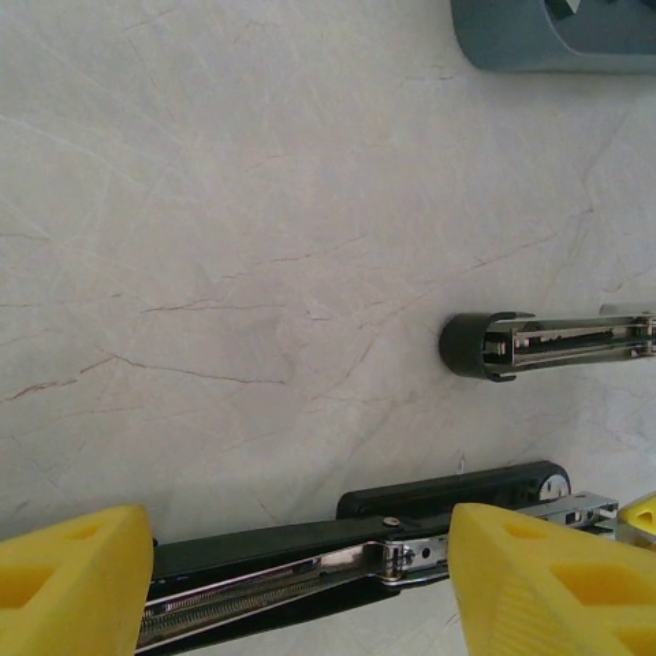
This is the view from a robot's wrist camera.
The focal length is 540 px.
**Question:** Give the two-axis move, ignoring depth, that centers the gripper on the dark grey rectangular plastic tray @ [504, 34].
1: right: 8.0cm, then down: 8.5cm
2: right: 8.0cm, then up: 8.5cm
3: left: 8.0cm, then down: 8.5cm
4: left: 8.0cm, then up: 8.5cm
**Answer:** 2

**Question:** Along the approach direction, how far is the dark grey rectangular plastic tray @ [504, 34] past the fingertips?
1: 16.4cm
2: 25.3cm
**Answer:** 1

